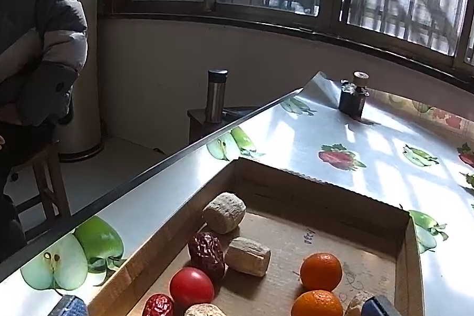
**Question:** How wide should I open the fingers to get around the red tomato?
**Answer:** approximately 3.0 centimetres

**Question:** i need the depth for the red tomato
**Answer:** approximately 21.4 centimetres

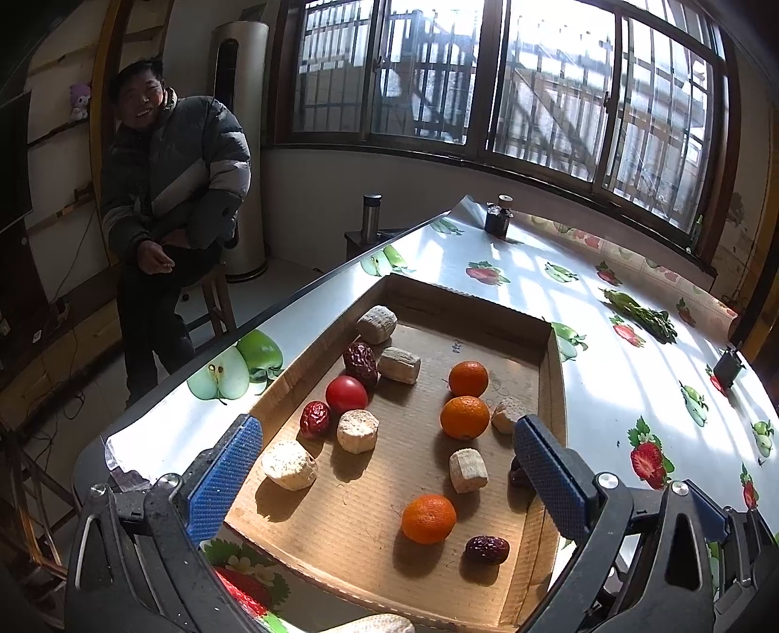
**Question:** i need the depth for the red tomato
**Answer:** approximately 21.0 centimetres

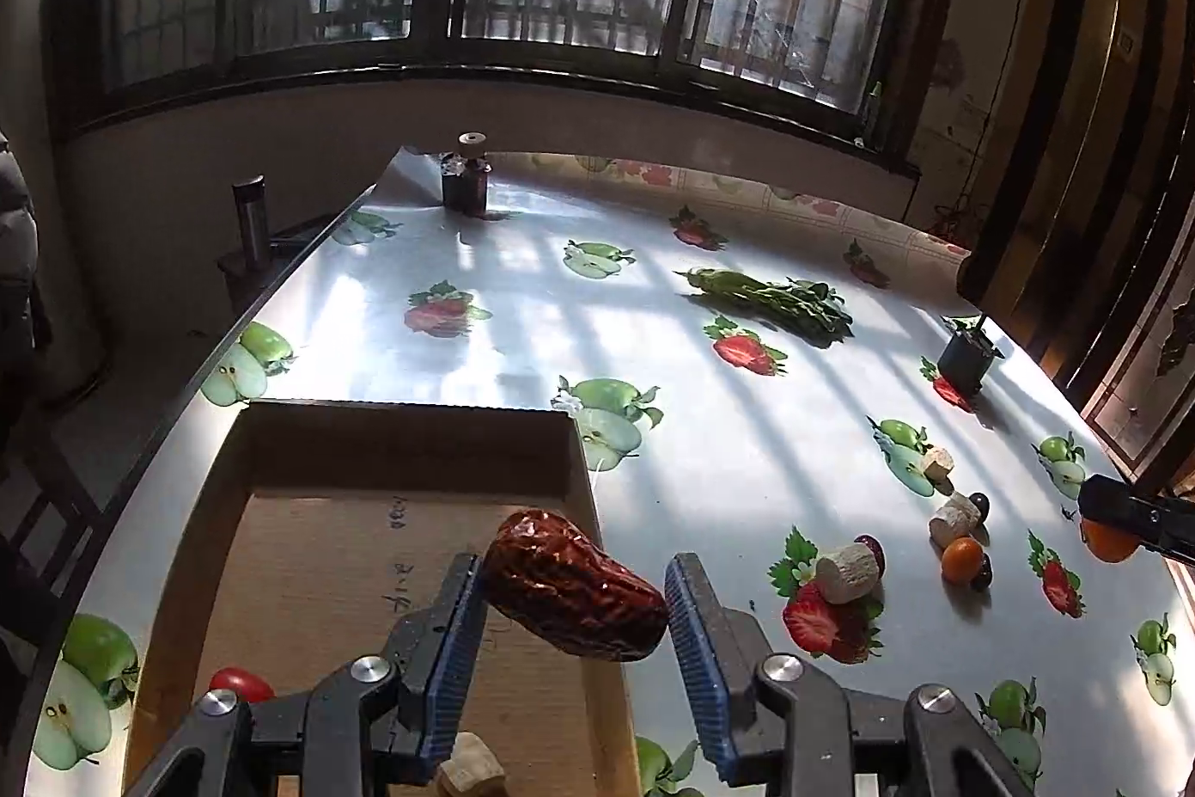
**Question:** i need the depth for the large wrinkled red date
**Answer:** approximately 10.7 centimetres

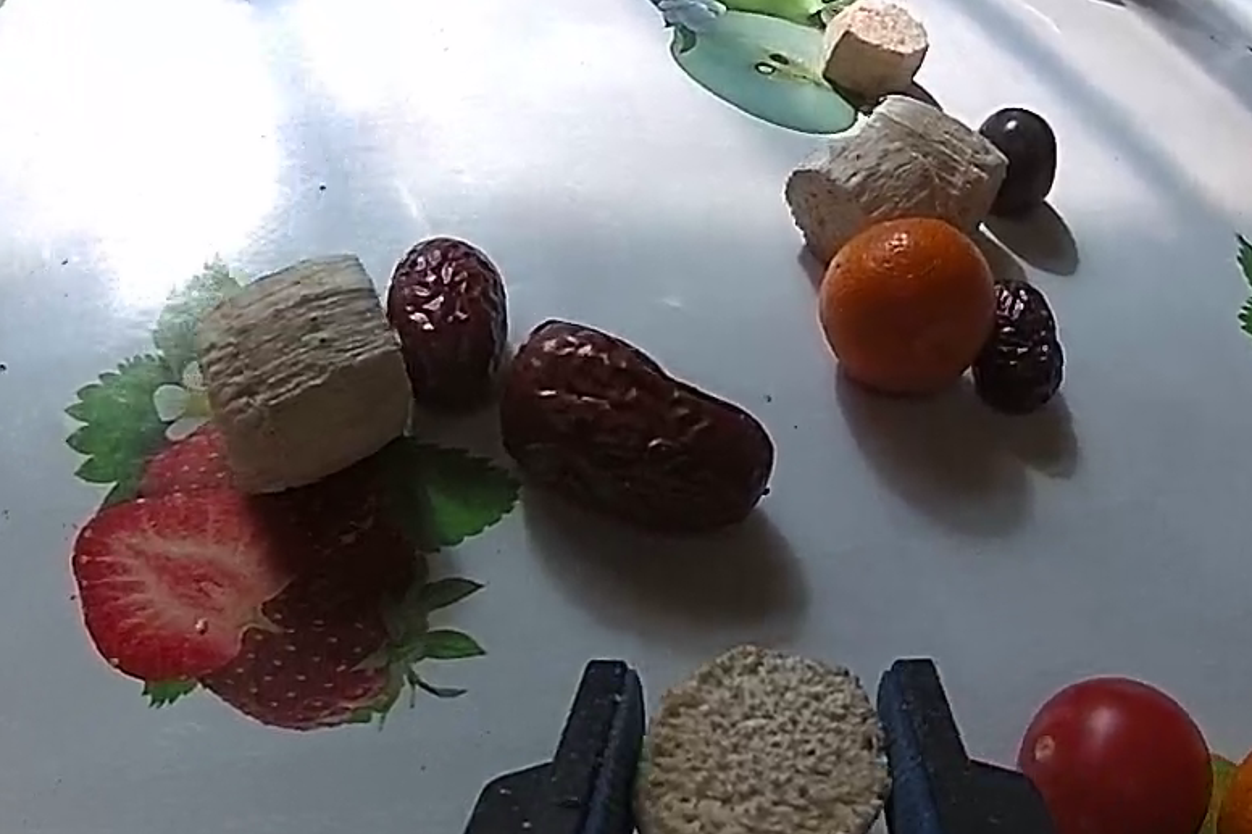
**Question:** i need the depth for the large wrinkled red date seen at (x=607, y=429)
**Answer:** approximately 14.4 centimetres

